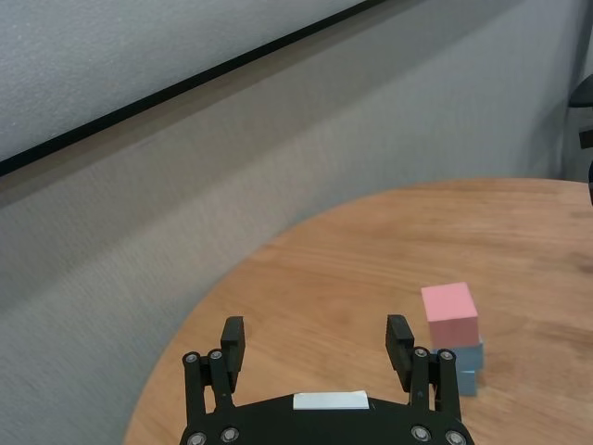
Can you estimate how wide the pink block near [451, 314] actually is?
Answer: ~3.0 centimeters
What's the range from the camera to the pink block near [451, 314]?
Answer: ~22.8 centimeters
